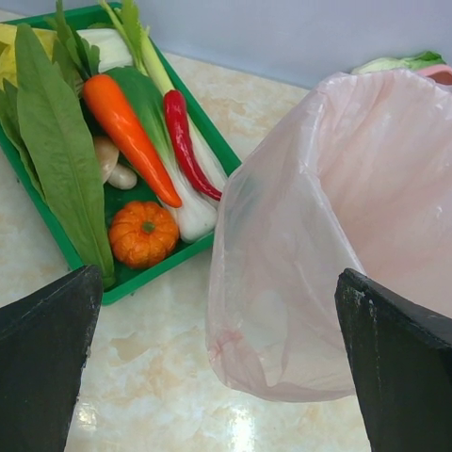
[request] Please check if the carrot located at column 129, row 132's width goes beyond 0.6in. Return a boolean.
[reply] True
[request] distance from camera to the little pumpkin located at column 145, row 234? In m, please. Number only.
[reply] 0.448
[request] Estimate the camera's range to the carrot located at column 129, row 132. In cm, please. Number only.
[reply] 44.9
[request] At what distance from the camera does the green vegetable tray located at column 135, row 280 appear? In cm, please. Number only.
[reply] 41.6
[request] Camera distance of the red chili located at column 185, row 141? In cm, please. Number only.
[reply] 49.0
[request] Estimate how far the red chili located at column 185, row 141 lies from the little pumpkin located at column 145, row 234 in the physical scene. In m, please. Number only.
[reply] 0.125
